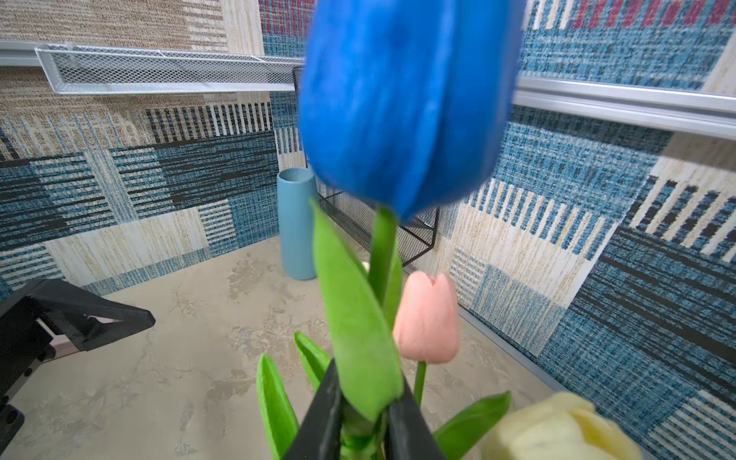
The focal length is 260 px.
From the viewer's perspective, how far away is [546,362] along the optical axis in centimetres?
44.3

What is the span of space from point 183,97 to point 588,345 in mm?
825

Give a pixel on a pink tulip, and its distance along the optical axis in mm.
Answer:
(426, 318), 123 mm

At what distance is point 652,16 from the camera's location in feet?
0.833

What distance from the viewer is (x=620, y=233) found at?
326mm

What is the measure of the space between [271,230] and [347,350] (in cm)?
76.2

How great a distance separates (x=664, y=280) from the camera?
307 millimetres

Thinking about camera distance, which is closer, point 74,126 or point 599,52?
point 599,52

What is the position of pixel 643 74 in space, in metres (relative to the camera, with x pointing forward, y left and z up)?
(0.271, -0.292, 0.149)

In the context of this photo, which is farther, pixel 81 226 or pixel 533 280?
pixel 81 226

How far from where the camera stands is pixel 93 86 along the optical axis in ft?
1.307

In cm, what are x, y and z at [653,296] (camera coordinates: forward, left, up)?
(31.9, -35.6, -8.0)

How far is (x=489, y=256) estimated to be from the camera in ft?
1.570

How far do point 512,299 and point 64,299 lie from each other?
0.566 m

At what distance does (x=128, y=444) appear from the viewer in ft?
1.072

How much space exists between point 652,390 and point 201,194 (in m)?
0.861

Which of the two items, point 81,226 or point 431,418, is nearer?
point 431,418

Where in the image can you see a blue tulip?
(401,111)

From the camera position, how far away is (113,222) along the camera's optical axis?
0.537m
